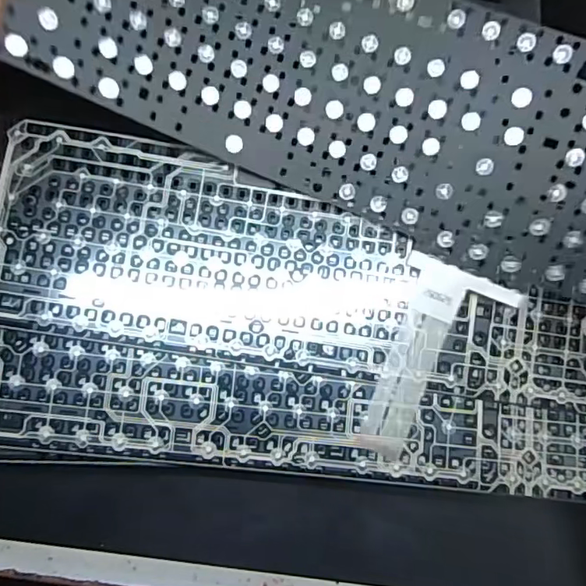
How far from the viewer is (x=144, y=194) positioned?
29.4 centimetres

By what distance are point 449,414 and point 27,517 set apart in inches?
9.67

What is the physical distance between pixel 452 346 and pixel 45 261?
0.762ft

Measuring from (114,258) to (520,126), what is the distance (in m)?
0.229

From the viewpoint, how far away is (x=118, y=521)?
0.924 feet

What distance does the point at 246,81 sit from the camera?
295 mm

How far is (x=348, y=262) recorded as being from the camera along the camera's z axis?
30.2 cm

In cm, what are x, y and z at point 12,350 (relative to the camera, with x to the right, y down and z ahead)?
(-15.1, 3.1, 26.8)

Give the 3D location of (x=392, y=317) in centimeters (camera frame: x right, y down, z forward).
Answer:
(5.6, 1.5, 29.9)

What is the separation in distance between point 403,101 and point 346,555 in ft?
0.855

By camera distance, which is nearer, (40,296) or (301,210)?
(40,296)

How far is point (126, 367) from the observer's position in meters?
0.273

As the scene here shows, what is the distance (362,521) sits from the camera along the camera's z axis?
0.992 ft

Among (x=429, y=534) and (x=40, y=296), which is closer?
(x=40, y=296)

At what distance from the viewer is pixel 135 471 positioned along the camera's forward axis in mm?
288

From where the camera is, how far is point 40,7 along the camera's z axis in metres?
0.268

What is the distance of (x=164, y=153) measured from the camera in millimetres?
300

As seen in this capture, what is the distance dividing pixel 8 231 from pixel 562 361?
321 millimetres

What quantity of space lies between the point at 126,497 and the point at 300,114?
0.239 m

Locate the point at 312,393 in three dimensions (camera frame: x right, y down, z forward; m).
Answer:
(0.010, 0.057, 0.286)
